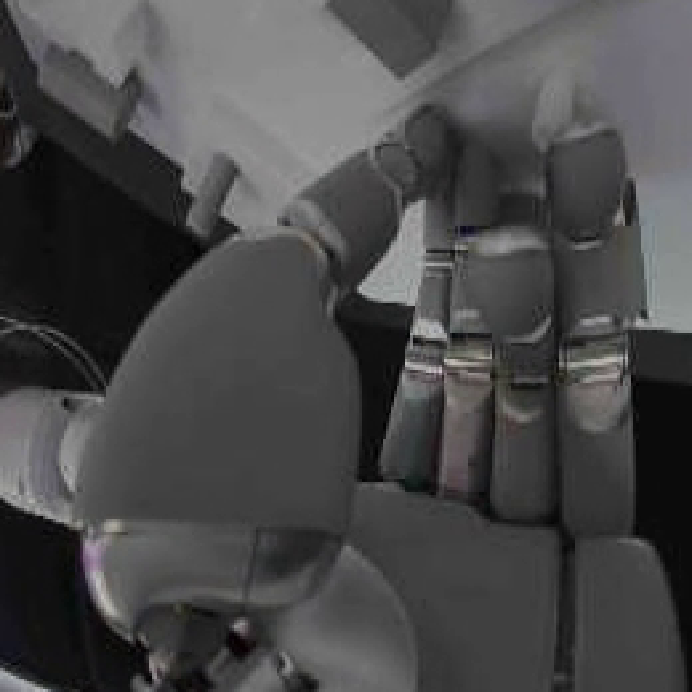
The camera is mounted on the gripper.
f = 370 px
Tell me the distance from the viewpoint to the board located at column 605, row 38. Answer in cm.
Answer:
5.4
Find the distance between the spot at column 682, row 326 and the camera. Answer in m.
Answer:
0.128
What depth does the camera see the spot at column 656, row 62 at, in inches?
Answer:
2.0
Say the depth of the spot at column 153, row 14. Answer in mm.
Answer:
109
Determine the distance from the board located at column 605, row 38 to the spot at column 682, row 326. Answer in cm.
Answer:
13.8
